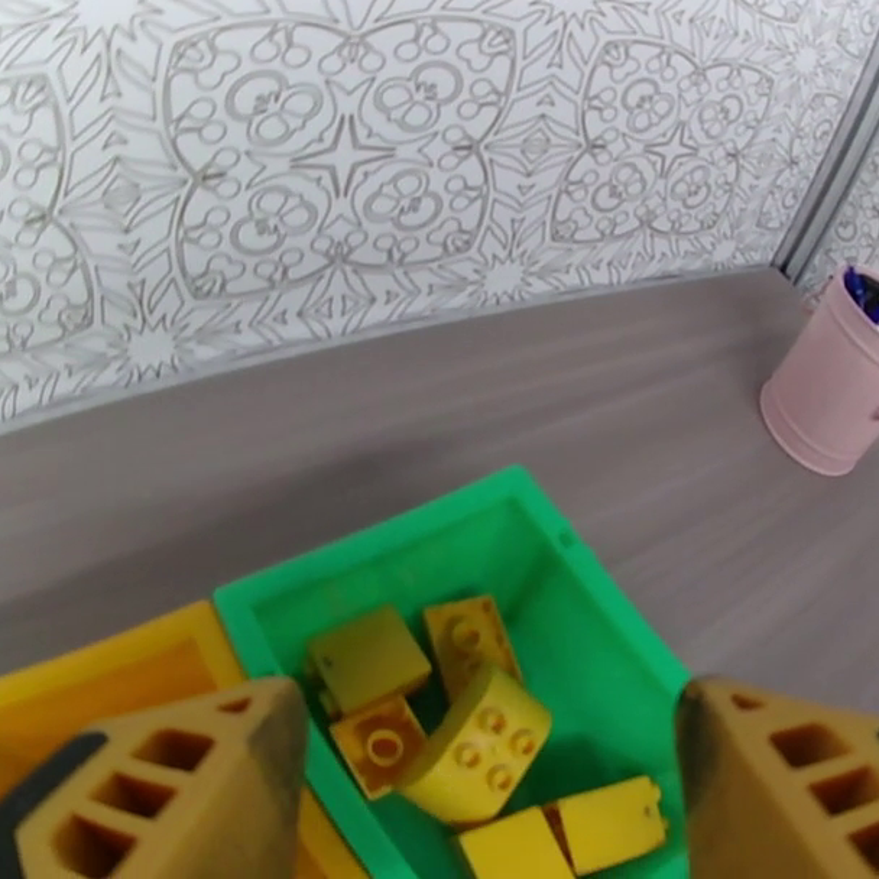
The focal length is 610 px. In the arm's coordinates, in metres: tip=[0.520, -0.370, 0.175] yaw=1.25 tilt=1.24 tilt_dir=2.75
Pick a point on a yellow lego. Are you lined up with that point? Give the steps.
Yellow lego: pixel (473, 761)
Going straight down, the gripper lands at: (412, 798)
Gap right in the image ≈ 0.020 m
Gap up in the image ≈ 0.014 m
Image right, in the arm's axes = (cos(yaw), sin(yaw)) = (cos(1.25), sin(1.25)) = (0.315, 0.949)
Image up, in the arm's axes = (-sin(yaw), cos(yaw)) = (-0.949, 0.315)
Move = gap right × image right + gap up × image up = 0.020 × (0.315, 0.949) + 0.014 × (-0.949, 0.315) = (-0.007, 0.023) m
Target = tip + move = (0.520, -0.370) + (-0.007, 0.023) = (0.513, -0.347) m
Length of the move = √((-0.007)² + 0.023²) = 0.024 m
Lined up (within 0.02 m)? 0.024 ≥ 0.02, so no
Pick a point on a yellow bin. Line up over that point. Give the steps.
Yellow bin: pixel (119, 678)
Going straight down, the gripper lands at: (412, 798)
Gap right in the image ≈ -0.100 m
Gap up in the image ≈ 0.019 m
Image right, in the arm's axes = (cos(yaw), sin(yaw)) = (cos(1.25), sin(1.25)) = (0.315, 0.949)
Image up, in the arm's axes = (-sin(yaw), cos(yaw)) = (-0.949, 0.315)
Move = gap right × image right + gap up × image up = -0.100 × (0.315, 0.949) + 0.019 × (-0.949, 0.315) = (-0.050, -0.089) m
Target = tip + move = (0.520, -0.370) + (-0.050, -0.089) = (0.470, -0.459) m
Length of the move = √((-0.050)² + (-0.089)²) = 0.102 m
Lined up to begin with (within 0.02 m)? 0.102 ≥ 0.02, so no
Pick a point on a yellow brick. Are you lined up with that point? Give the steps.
Yellow brick: pixel (369, 661)
Going straight down, the gripper lands at: (412, 798)
Gap right in the image ≈ -0.017 m
Gap up in the image ≈ 0.052 m
Image right, in the arm's axes = (cos(yaw), sin(yaw)) = (cos(1.25), sin(1.25)) = (0.315, 0.949)
Image up, in the arm's axes = (-sin(yaw), cos(yaw)) = (-0.949, 0.315)
Move = gap right × image right + gap up × image up = -0.017 × (0.315, 0.949) + 0.052 × (-0.949, 0.315) = (-0.055, 0.000) m
Target = tip + move = (0.520, -0.370) + (-0.055, 0.000) = (0.465, -0.370) m
Length of the move = √((-0.055)² + 0.000²) = 0.055 m
Lined up (within 0.02 m)? 0.055 ≥ 0.02, so no
